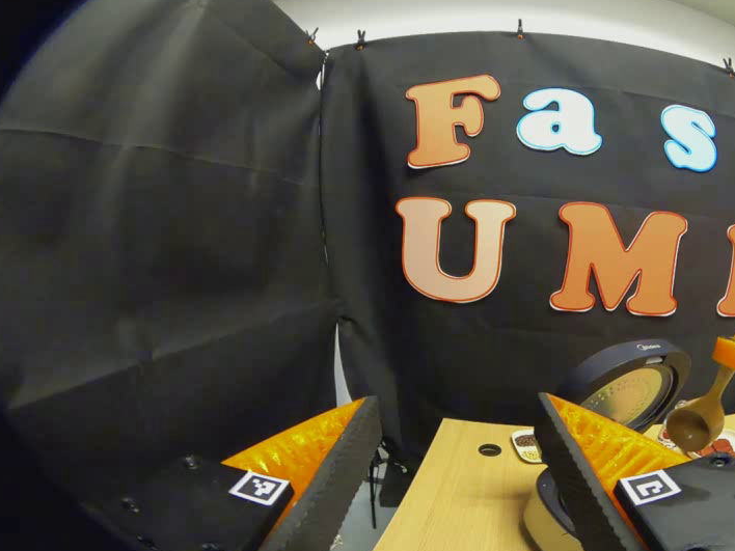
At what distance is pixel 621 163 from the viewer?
2.056 feet

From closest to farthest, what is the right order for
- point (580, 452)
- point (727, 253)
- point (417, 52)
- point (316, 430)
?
point (580, 452), point (316, 430), point (727, 253), point (417, 52)

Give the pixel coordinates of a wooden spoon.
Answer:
[700, 418]

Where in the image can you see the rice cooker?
(556, 527)

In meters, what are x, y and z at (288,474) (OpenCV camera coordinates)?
(-0.031, 0.073, 0.089)

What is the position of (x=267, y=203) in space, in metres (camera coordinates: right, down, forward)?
(-0.256, -0.193, 0.781)

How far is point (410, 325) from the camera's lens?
977mm

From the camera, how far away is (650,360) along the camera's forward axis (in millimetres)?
284

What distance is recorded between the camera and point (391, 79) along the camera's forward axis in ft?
2.835

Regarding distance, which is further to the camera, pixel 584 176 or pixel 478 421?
pixel 478 421

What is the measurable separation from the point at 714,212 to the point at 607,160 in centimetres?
37.6

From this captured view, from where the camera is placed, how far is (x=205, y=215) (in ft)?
1.973

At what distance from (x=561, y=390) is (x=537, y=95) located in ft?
2.782

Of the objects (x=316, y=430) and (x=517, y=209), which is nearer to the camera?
(x=316, y=430)

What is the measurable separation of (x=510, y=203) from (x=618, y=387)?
58.8cm

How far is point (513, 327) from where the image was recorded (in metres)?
0.806

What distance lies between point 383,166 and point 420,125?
17.6 centimetres

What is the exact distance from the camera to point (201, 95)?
529 mm

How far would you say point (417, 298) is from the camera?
938 millimetres

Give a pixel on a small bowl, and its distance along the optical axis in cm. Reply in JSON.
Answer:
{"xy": [526, 446], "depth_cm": 65.9}
